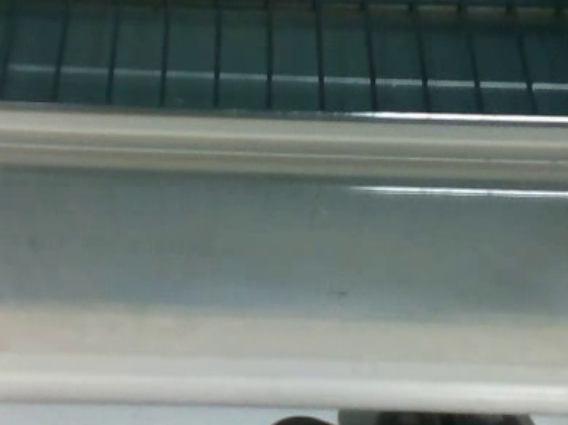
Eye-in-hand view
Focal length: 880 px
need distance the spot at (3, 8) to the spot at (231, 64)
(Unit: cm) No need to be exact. 12 centimeters
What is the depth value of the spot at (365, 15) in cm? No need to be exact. 47 centimeters
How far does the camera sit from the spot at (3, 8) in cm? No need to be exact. 45 centimeters
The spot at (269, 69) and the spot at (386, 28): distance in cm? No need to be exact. 7 centimeters
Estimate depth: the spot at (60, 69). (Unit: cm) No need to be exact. 44 centimeters
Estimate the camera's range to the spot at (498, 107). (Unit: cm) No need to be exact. 43 centimeters
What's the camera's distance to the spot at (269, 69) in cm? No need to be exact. 44 centimeters
